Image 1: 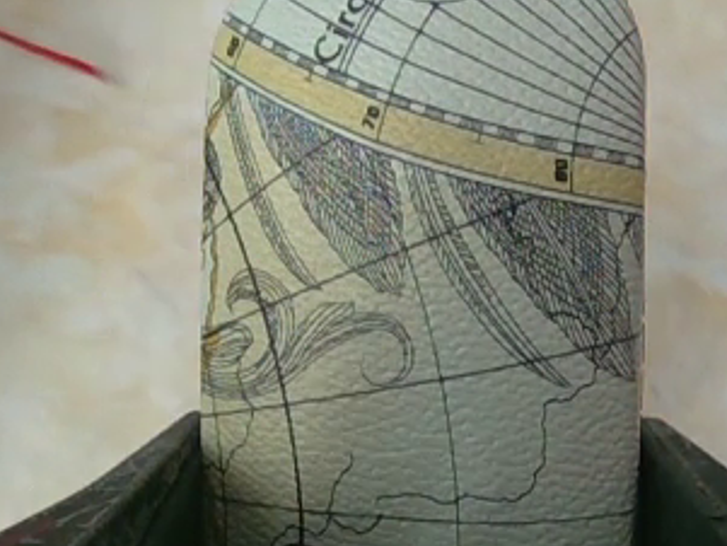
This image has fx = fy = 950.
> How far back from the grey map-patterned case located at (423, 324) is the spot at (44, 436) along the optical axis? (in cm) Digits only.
27.0
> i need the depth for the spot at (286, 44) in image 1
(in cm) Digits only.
12.0
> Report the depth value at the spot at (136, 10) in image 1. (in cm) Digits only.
42.2
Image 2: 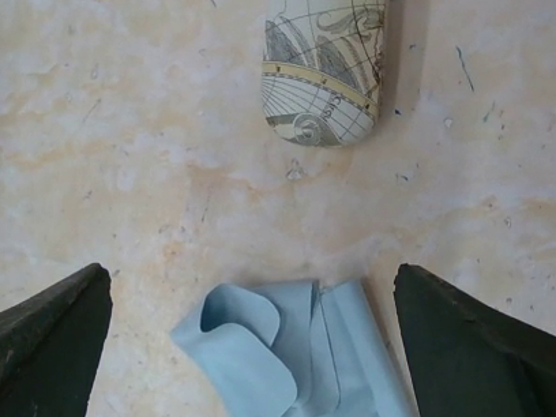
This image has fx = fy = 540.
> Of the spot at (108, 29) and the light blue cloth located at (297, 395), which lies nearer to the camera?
light blue cloth located at (297, 395)
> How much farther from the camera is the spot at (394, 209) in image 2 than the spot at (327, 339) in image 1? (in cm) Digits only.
16.0
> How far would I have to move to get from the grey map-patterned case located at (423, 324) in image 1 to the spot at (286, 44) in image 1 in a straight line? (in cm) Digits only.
3.9
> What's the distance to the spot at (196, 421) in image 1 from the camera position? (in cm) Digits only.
13.9
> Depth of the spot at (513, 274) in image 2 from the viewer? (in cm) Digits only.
25.3
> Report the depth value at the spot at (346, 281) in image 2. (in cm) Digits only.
27.3
